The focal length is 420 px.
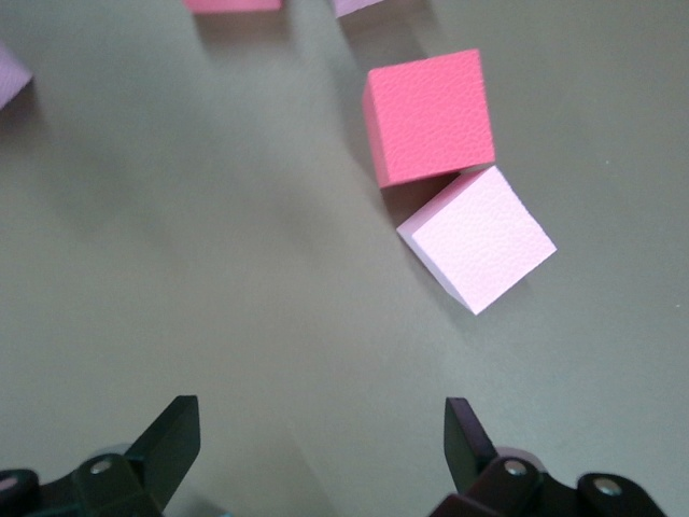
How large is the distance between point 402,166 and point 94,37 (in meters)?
0.219

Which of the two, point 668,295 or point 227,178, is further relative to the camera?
point 668,295

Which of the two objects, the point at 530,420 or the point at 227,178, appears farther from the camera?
the point at 530,420

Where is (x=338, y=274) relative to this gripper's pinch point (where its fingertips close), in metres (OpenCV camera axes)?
(0.004, -0.055, 0.130)

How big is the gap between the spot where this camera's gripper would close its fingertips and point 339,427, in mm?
156

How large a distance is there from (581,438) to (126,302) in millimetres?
351

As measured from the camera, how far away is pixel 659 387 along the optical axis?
1.026 ft

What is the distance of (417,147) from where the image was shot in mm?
226

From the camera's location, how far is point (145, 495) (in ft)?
0.282

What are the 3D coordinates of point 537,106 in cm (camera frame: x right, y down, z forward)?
(13.0, -10.8, 28.4)

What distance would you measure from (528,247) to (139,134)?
0.256 meters

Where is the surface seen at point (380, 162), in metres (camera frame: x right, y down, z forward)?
(0.019, -0.060, 0.249)

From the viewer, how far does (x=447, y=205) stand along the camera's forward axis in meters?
0.230

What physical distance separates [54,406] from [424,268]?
0.284 meters

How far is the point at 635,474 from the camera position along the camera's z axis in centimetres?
32.1

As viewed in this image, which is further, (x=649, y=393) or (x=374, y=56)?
(x=649, y=393)

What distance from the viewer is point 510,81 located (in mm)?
282

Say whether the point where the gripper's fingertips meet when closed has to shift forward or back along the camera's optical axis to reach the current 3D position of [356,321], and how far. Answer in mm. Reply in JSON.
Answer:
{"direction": "forward", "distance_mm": 135}

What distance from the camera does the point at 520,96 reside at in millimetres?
283

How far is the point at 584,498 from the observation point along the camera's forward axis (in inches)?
3.75

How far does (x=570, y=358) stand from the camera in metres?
0.308

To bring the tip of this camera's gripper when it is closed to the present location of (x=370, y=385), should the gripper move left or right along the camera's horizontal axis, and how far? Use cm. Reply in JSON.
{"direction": "right", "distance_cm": 2.7}

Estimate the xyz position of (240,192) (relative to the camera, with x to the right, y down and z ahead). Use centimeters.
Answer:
(-7.3, -4.8, 28.4)

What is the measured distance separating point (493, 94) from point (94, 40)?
26.6 centimetres

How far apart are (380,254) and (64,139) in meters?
0.226
